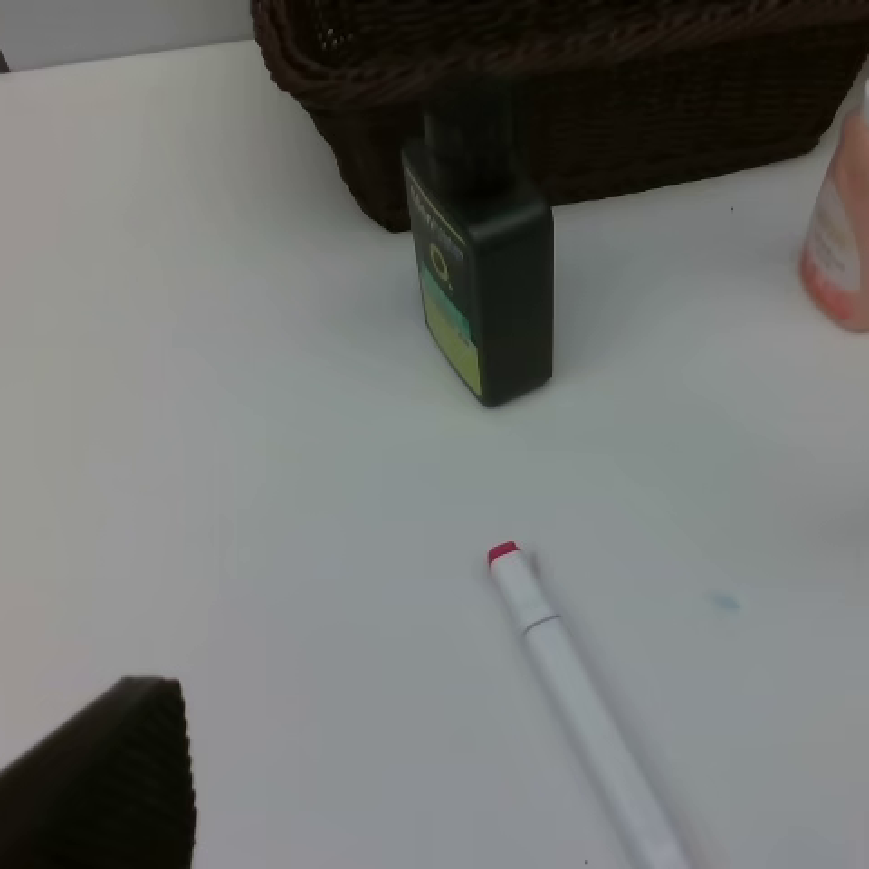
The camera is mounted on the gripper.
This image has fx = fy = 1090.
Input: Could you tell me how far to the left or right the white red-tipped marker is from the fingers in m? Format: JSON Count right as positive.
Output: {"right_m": 0.024}
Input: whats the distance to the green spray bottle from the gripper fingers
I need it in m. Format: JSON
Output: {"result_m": 0.302}
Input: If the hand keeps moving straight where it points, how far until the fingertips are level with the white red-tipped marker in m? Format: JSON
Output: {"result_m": 0.225}
